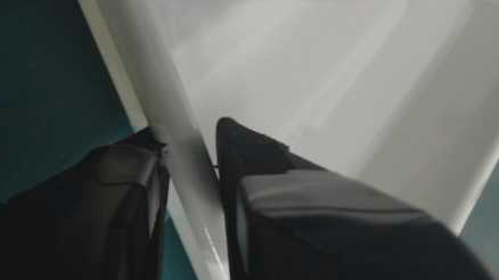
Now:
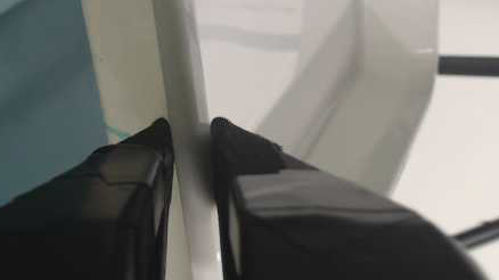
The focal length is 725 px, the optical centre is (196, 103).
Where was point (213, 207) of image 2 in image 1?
moved
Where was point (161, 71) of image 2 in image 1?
moved
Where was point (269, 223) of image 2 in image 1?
on the gripper
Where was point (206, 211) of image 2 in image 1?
moved
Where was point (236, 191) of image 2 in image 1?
on the gripper
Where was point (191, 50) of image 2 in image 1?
moved
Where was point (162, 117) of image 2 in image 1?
moved
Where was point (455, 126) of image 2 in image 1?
out of view
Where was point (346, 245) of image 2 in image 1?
on the gripper
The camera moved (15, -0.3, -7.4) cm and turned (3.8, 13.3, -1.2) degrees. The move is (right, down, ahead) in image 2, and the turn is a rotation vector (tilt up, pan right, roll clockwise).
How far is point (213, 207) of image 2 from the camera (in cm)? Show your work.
Match in image 1: it moved, so can't triangulate
Depth ≈ 15.4 cm
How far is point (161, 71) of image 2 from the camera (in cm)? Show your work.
Match in image 1: it moved, so can't triangulate
Depth ≈ 14.5 cm
